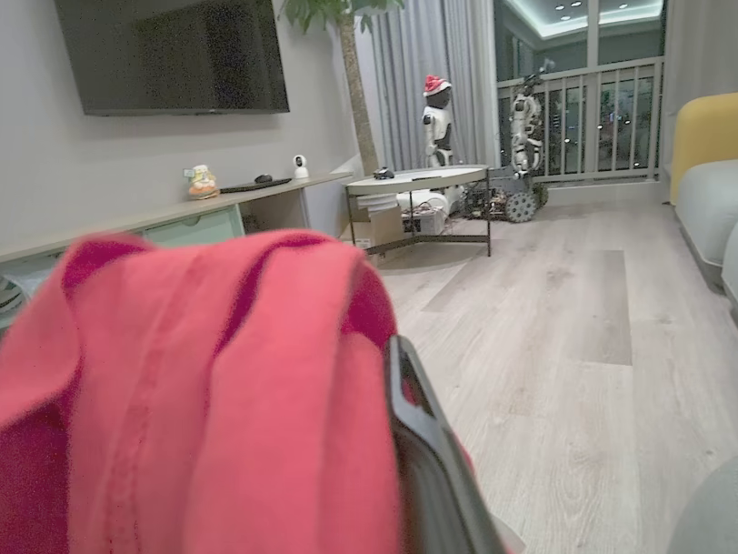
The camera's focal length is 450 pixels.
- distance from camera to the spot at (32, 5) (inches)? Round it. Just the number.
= 59
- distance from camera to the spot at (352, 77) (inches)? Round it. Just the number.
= 110
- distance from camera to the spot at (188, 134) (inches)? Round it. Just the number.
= 80
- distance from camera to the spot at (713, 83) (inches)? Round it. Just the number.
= 106
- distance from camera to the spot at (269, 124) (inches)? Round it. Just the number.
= 98
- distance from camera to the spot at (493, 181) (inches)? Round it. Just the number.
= 124
